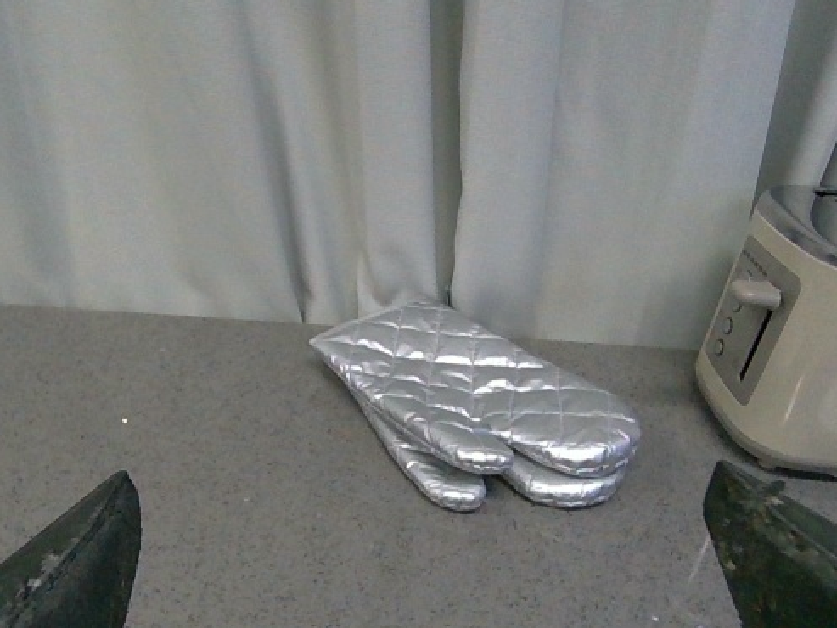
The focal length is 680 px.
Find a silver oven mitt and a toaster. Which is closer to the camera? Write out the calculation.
Silver oven mitt: at (459, 391), depth: about 55.6 cm
Toaster: at (795, 370), depth: about 48.3 cm
Compare the depths: 48.3 < 55.6
Closer to the camera: toaster
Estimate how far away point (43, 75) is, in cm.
59.4
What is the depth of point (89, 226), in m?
0.673
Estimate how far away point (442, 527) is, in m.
0.479
